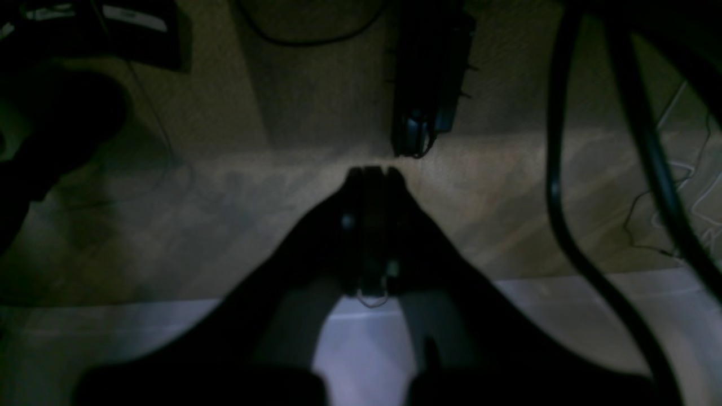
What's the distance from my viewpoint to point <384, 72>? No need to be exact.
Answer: 0.17m.
